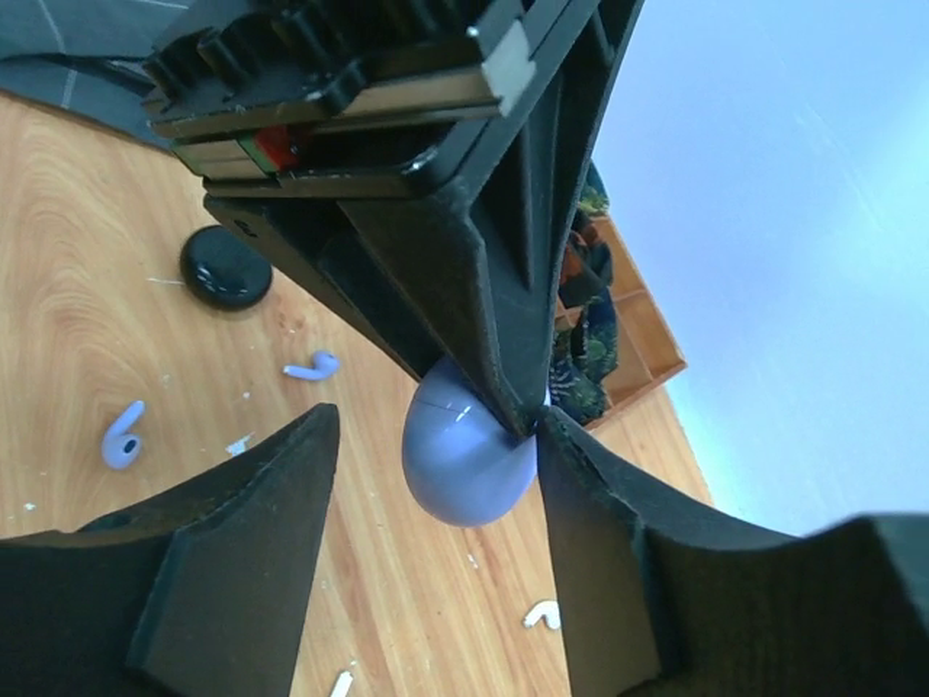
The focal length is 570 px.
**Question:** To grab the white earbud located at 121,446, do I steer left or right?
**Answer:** For the white earbud located at 121,446, it's left.

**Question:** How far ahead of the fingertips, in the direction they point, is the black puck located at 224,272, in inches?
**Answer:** Something like 5.5in.

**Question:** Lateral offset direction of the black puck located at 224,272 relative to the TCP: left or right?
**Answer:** I'd say left.

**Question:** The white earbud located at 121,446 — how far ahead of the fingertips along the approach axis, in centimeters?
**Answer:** 3.8cm in the pointing direction.

